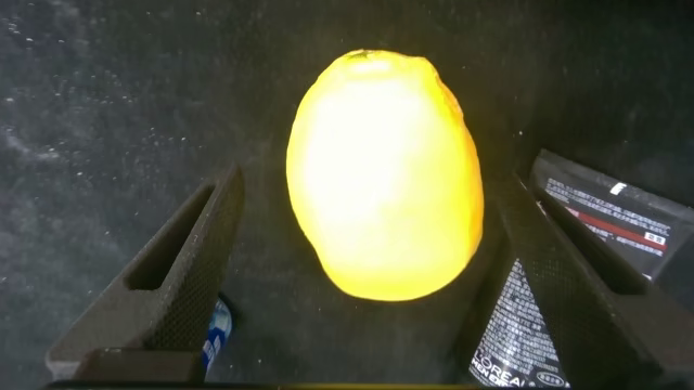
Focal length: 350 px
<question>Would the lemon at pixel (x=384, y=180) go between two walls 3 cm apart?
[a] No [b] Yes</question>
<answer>[a] No</answer>
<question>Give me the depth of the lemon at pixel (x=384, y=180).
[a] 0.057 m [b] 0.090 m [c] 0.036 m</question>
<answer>[b] 0.090 m</answer>
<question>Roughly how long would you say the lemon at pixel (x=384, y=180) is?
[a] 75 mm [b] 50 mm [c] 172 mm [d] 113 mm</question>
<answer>[a] 75 mm</answer>
